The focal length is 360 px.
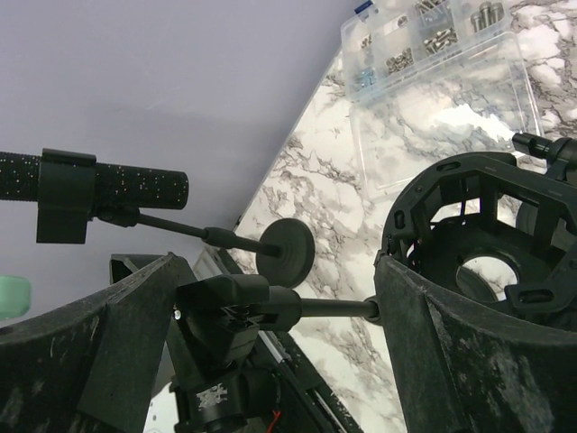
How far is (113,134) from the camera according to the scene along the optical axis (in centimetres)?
49.1

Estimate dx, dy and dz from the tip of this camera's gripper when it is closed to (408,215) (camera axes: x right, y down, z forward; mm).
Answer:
(65, -21, 26)

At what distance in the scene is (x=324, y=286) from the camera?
1.586 ft

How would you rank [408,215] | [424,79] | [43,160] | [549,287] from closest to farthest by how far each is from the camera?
[549,287]
[408,215]
[43,160]
[424,79]

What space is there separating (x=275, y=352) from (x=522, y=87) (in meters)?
0.45

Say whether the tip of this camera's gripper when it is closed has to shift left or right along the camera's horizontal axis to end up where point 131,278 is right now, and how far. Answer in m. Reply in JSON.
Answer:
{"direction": "left", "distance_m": 0.047}

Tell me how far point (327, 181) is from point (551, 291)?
40.6 cm

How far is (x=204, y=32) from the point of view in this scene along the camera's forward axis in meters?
0.49

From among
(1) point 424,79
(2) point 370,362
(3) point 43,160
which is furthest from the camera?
(1) point 424,79

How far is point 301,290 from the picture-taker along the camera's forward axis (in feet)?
1.67

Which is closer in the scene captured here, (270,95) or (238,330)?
(238,330)

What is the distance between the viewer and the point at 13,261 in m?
0.50

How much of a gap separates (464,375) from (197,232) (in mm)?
376

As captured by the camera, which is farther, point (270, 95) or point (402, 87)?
point (270, 95)

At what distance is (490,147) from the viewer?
0.38 m

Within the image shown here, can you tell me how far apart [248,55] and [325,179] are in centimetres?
22.2

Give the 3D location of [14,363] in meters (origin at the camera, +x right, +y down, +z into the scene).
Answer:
(-0.048, 0.025, 0.061)

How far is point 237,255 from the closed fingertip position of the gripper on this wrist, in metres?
0.48

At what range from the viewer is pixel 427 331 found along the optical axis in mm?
95

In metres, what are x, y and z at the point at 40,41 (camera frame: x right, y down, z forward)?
(-0.286, -0.201, 0.400)

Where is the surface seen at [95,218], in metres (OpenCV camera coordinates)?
(-0.300, 0.001, 0.538)

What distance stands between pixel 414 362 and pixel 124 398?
0.09 metres

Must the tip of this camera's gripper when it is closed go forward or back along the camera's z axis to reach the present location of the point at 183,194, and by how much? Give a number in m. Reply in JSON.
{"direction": "forward", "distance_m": 0.195}

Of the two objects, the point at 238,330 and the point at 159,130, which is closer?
the point at 238,330

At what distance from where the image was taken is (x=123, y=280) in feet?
0.38

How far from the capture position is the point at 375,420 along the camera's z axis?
394mm

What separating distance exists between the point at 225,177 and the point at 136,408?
0.54 m
